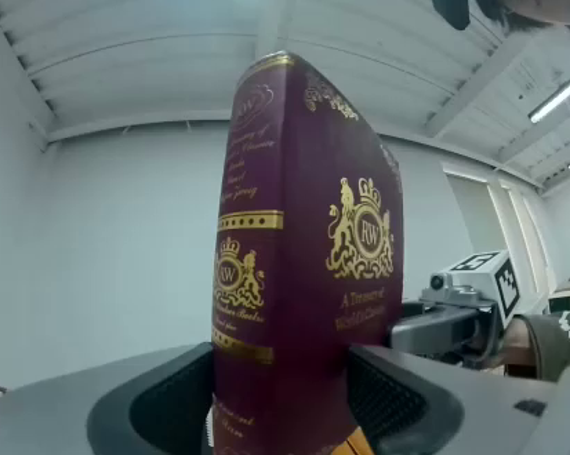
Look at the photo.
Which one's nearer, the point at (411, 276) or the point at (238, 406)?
the point at (238, 406)
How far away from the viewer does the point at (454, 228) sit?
approximately 188 cm
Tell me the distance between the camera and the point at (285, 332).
approximately 8 cm
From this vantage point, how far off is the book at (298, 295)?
approximately 9 cm
